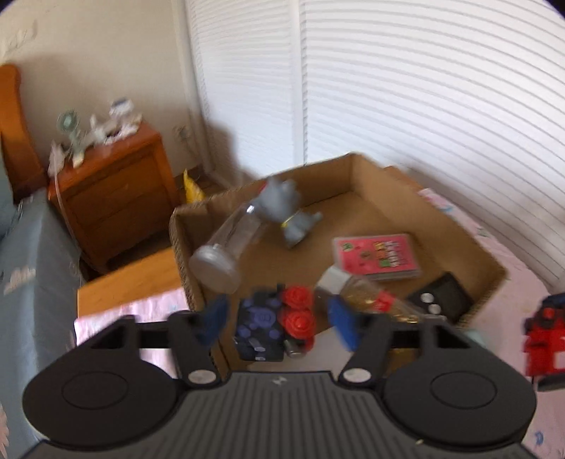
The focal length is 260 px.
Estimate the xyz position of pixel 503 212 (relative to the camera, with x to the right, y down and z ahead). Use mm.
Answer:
(415, -46, 356)

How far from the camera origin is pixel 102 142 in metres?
0.829

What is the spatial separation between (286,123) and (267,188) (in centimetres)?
57.6

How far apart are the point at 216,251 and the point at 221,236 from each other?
0.85 inches

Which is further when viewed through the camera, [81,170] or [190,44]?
[190,44]

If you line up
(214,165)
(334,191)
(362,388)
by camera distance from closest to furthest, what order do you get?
1. (362,388)
2. (334,191)
3. (214,165)

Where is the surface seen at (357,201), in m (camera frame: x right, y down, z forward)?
(0.105, -0.049, 0.345)

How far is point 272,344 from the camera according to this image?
0.130 meters

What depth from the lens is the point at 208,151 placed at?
1.371 meters

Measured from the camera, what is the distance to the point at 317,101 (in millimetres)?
601

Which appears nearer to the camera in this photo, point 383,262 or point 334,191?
point 383,262

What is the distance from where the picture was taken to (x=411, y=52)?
0.344 metres

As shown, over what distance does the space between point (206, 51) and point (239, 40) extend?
29.7 cm

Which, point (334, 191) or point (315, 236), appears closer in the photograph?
point (315, 236)

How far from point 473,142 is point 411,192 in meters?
0.247

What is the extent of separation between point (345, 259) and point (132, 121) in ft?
3.517

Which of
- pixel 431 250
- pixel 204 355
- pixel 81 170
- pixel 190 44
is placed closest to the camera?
pixel 204 355

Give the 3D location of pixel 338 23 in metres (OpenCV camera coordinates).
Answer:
(0.125, -0.459, 0.415)

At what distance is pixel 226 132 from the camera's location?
1137mm

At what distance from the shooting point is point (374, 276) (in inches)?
9.40

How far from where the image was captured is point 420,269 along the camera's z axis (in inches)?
9.82

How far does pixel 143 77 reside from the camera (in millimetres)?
936

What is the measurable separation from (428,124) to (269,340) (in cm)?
48.1
